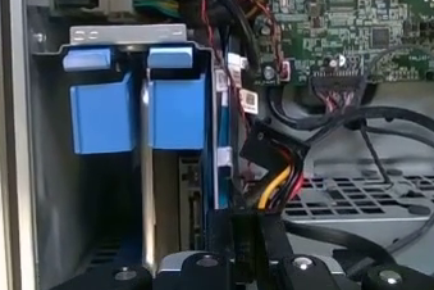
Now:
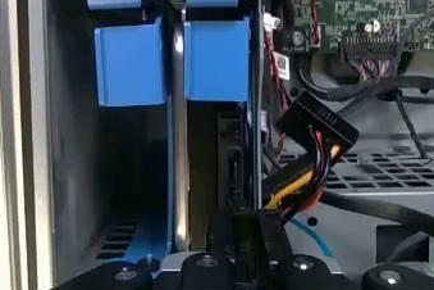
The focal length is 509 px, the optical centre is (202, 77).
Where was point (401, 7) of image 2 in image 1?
[364, 42]
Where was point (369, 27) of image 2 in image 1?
[334, 62]
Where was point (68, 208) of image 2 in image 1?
[52, 238]
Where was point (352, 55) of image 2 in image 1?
[319, 88]
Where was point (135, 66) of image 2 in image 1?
[105, 118]
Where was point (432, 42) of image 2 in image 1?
[393, 75]
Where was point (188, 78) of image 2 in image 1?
[152, 130]
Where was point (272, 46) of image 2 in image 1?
[240, 85]
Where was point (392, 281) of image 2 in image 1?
on the gripper
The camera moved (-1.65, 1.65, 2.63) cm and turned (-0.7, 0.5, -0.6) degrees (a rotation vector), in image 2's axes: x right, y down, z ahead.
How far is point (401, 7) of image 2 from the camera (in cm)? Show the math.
In image 1: (364, 42)
Lens distortion: small
With the camera's turn undone = (364, 42) rotated by (0.7, -0.5, 0.6) degrees = (360, 38)
Disparity in x = 360 − 401 = -41 px
Pixels from centre = 360 − 202 = 158 px
Depth = (focal length × move right − pixels from centre × move ahead) ÷ disparity = (509 × (-1.65) − 158 × 2.63) ÷ (-41) = (-839.85 − 415.54) ÷ (-41) = -1255.39 ÷ (-41) = 30.6 cm
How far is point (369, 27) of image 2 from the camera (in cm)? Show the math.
In image 1: (334, 62)
Lens distortion: small
With the camera's turn undone = (334, 62) rotated by (0.7, -0.5, 0.6) degrees = (330, 57)
Disparity in x = 330 − 369 = -39 px
Pixels from centre = 330 − 202 = 128 px
Depth = (focal length × move right − pixels from centre × move ahead) ÷ disparity = (509 × (-1.65) − 128 × 2.63) ÷ (-39) = (-839.85 − 336.64) ÷ (-39) = -1176.49 ÷ (-39) = 30.2 cm
